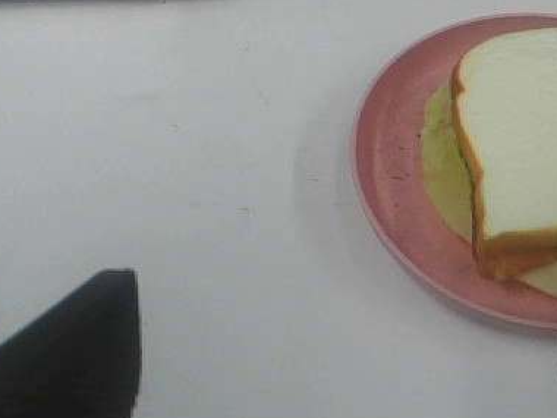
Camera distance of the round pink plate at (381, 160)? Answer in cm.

About 41.0 centimeters.

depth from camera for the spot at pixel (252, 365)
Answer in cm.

I'd estimate 36.9 centimeters.

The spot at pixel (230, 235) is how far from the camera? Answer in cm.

41.3 centimeters from the camera.

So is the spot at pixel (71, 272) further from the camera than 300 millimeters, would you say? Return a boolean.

true

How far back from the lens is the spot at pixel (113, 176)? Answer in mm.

449 millimeters from the camera.

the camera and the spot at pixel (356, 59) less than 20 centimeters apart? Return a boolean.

false

